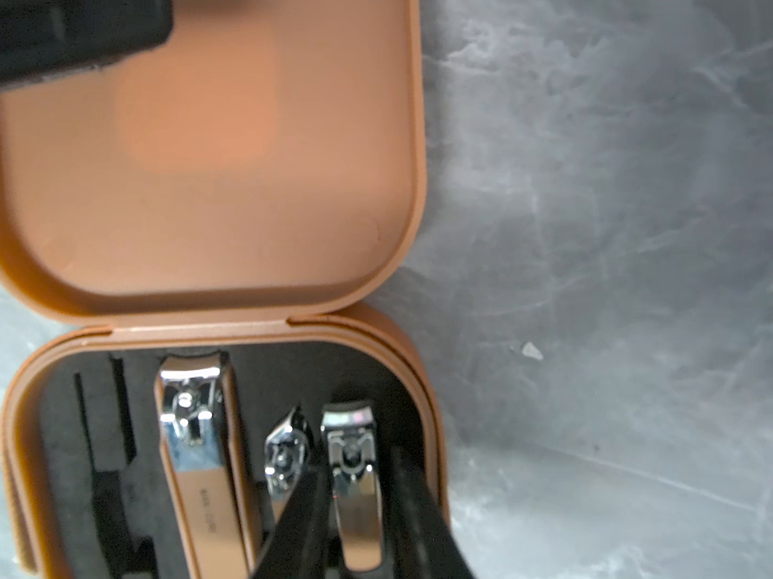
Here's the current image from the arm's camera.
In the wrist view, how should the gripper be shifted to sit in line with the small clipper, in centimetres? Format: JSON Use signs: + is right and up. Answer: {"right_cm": 0.2, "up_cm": -0.1}
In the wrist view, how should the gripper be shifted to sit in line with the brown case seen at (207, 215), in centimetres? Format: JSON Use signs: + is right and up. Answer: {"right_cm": -3.5, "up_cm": 5.7}
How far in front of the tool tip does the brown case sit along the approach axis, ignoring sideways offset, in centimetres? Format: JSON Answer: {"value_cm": 2.5}
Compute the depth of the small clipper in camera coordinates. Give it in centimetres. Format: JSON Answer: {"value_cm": 8.8}
